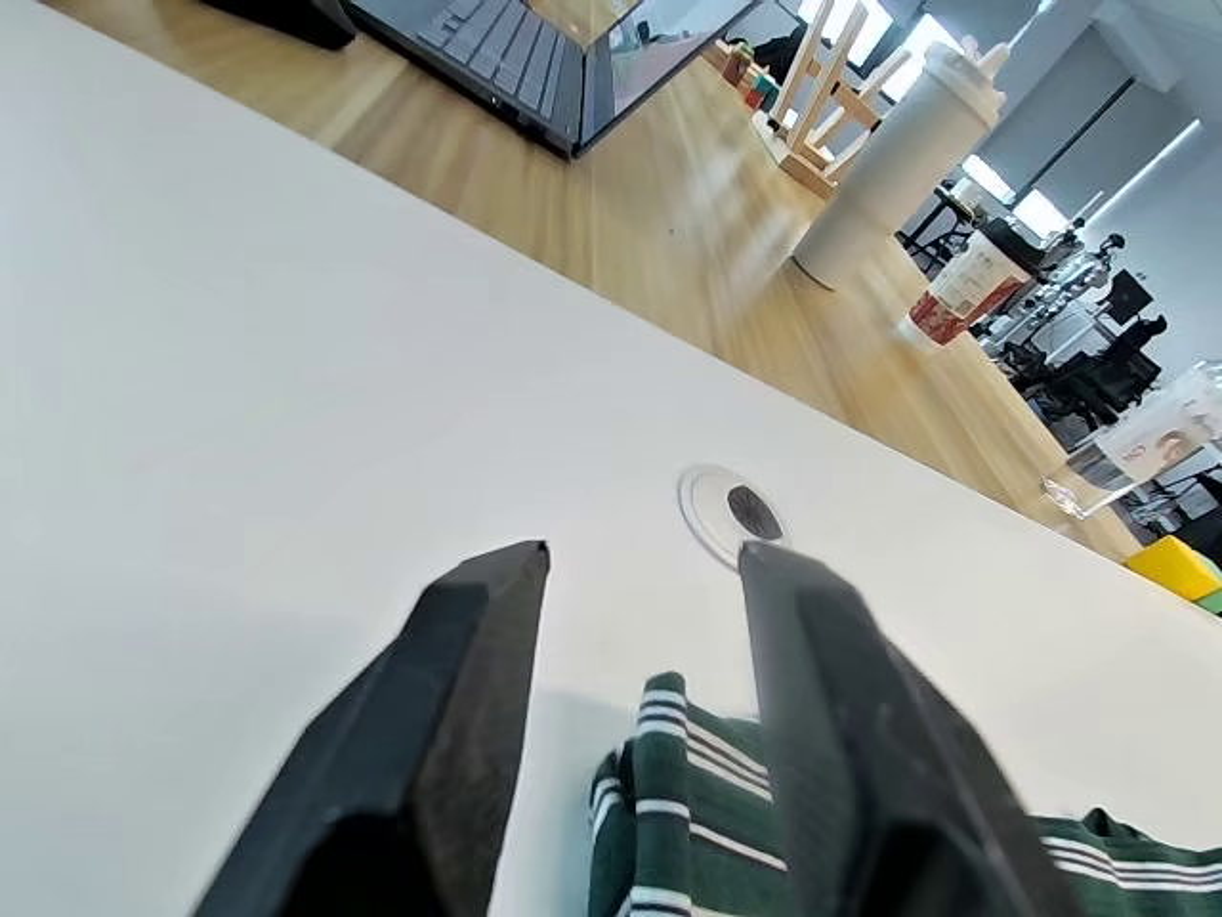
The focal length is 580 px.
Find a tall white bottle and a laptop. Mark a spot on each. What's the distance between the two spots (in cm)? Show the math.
Tall white bottle: at (888, 144), depth ≈ 51.1 cm
Laptop: at (518, 46), depth ≈ 48.4 cm
Difference in the image plane ≈ 32.8 cm
Depth difference = 51.1 - 48.4 = 2.7 cm
Straight-line distance = √(difference in the image plane² + depth difference²) = √(32.8² + 2.7²) = 32.9 cm
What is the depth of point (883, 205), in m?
0.534
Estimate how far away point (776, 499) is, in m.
0.278
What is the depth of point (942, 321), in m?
0.623
